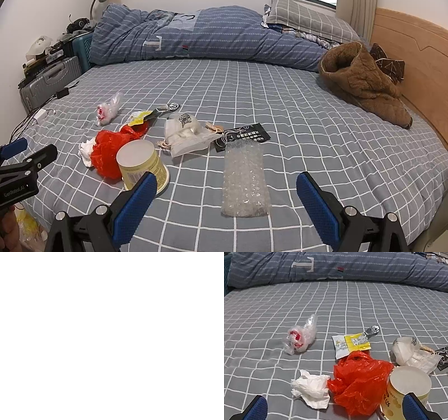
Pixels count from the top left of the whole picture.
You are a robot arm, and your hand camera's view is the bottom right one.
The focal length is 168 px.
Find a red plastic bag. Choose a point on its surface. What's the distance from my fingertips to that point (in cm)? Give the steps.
Where the fingertips would meet: pixel (333, 395), depth ~ 13.1 cm
Red plastic bag: pixel (358, 383), depth ~ 22.6 cm
Ahead = object depth - fingertip depth = 22.6 - 13.1 = 9.5 cm
Right of the fingertips ~ 3.4 cm
Down from the fingertips ~ 1.0 cm
Distance = sqrt(ahead**2 + right**2 + down**2) = sqrt(9.5**2 + 3.4**2 + 1.0**2) = 10.1 cm
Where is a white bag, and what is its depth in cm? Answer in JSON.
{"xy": [411, 351], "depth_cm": 31.6}
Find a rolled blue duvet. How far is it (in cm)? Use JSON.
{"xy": [349, 257], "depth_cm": 77.7}
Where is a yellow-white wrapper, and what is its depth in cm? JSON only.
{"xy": [350, 342], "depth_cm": 37.2}
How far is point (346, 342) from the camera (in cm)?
38.1
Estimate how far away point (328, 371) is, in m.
0.33
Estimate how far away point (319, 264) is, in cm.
80.9
